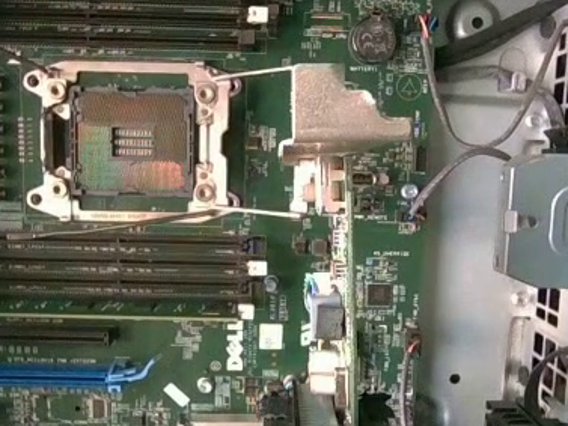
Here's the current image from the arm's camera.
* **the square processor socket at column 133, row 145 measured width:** 5.8cm.
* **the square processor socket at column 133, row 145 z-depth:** 28.4cm.
